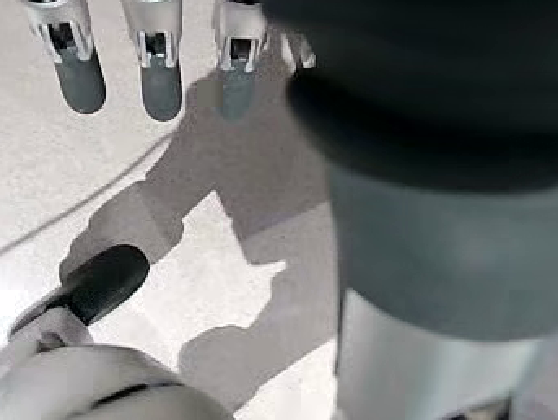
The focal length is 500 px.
How far from pixel (87, 197) is pixel (269, 279) (millimeters)? Number only.

292

Give an estimate of the distance between pixel (39, 253) and pixel (36, 215). Answer in millimeters. Number only.

51

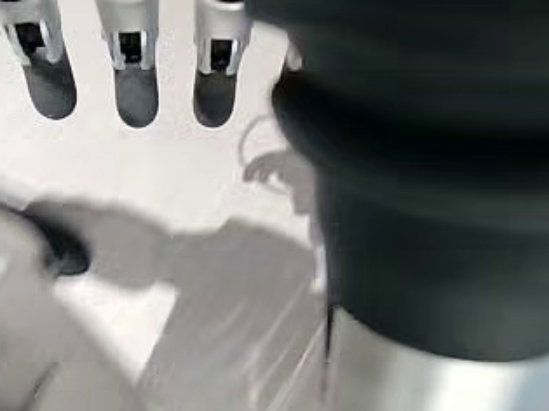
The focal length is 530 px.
How far from pixel (248, 216) is pixel (180, 343) (millimeters)? Number only.

203

Give an estimate of the distance between pixel (220, 396) and pixel (257, 173). Answer in millimeters. Number only.

321

